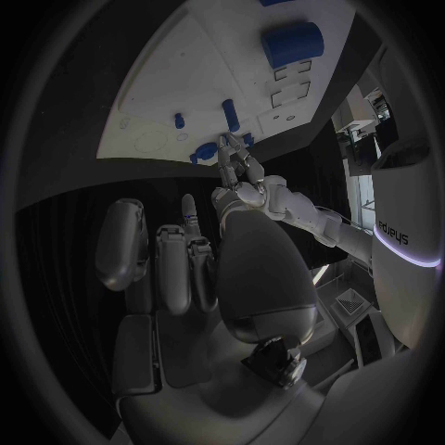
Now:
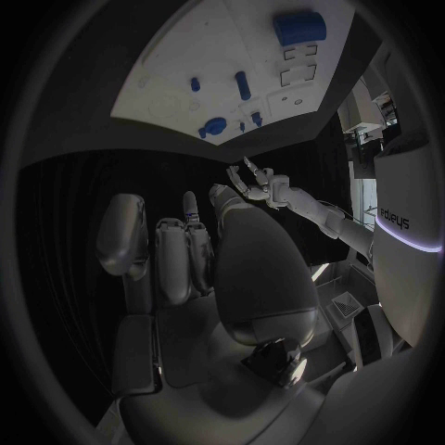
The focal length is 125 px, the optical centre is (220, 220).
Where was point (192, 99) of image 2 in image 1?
[178, 131]
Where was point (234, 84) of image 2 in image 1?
[221, 114]
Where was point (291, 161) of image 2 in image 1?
[286, 168]
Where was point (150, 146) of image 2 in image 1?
[142, 175]
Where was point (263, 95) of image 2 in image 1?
[254, 117]
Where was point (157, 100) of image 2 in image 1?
[142, 137]
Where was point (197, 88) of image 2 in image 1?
[181, 125]
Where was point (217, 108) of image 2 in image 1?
[206, 135]
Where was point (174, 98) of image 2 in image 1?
[160, 133]
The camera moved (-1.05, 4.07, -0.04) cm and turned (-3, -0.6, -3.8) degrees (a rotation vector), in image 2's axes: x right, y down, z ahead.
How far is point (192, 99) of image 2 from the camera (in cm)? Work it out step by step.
Match in image 1: (178, 131)
Lens distortion: too large to triangulate
Depth ≈ 19.6 cm
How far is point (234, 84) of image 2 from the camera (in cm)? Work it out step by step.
Match in image 1: (221, 114)
Lens distortion: too large to triangulate
Depth ≈ 16.8 cm
